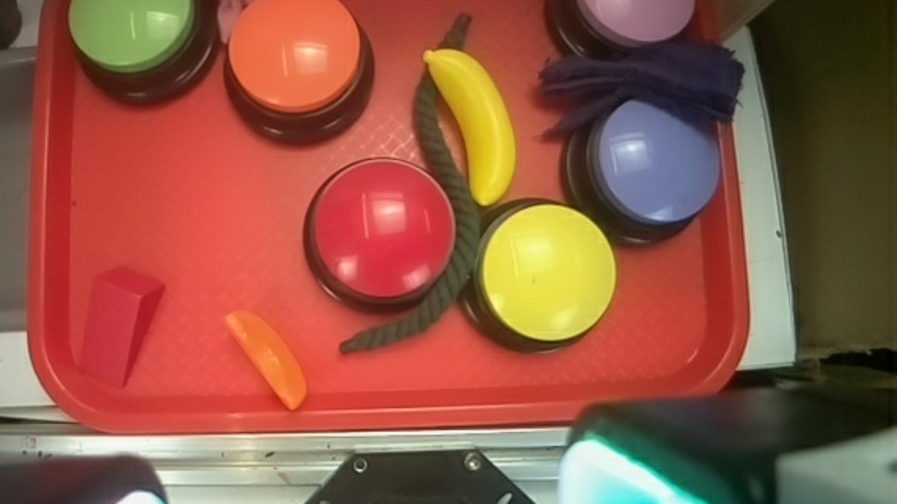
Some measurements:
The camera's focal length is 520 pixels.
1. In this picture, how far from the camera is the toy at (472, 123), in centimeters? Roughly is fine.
28 centimeters
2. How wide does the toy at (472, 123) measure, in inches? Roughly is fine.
1 inch
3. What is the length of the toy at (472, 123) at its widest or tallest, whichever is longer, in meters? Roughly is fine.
0.08 meters
